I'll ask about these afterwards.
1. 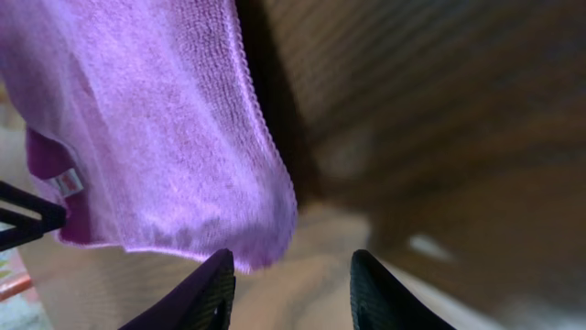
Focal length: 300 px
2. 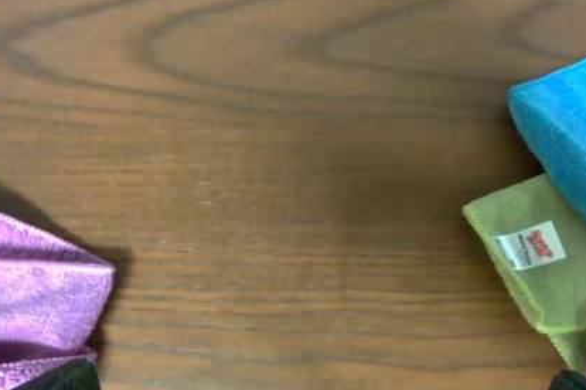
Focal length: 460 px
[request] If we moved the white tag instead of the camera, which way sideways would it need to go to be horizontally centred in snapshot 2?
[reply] left
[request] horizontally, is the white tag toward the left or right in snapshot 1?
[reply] left
